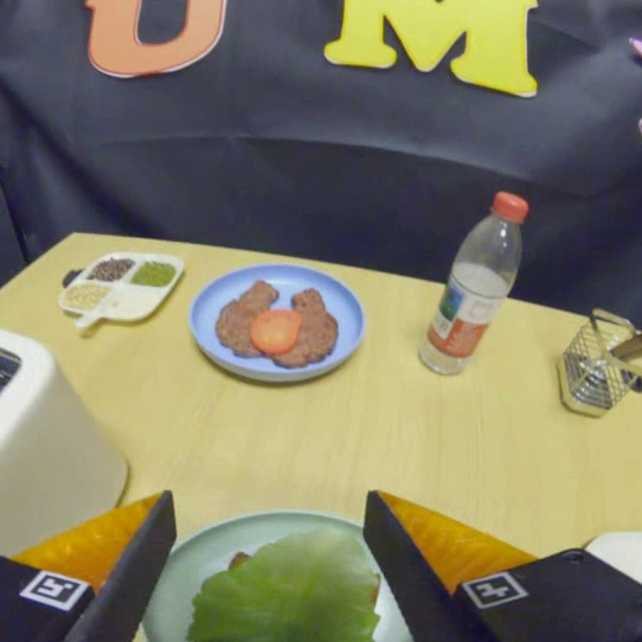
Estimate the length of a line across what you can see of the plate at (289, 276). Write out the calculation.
Physical size ≈ 21.3 cm
Opposite edges: (191, 323), (364, 323)
Size in pixels = 364 - 191 = 173 px
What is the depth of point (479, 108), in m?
0.457
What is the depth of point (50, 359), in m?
0.205
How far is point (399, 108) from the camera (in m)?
0.504
